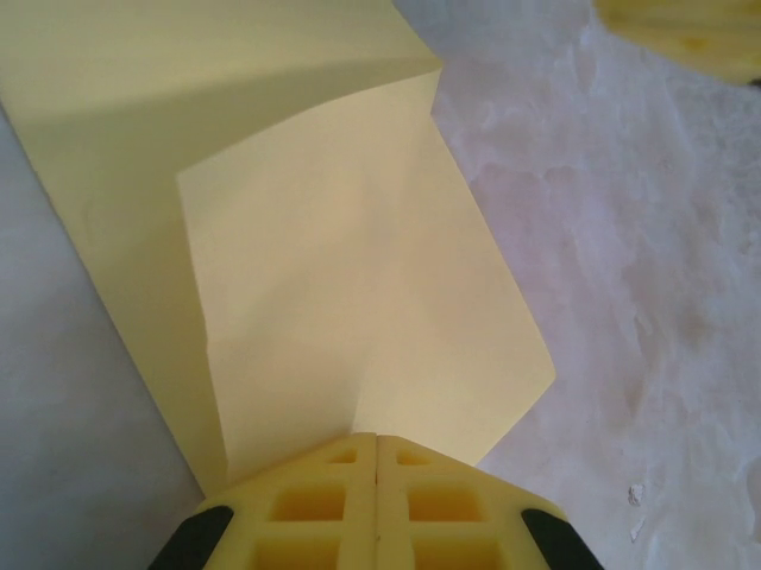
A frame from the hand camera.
Q: how far are the fingertips from the yellow paper located at x=365, y=309?
A. 0.032 m B. 0.017 m
-> A
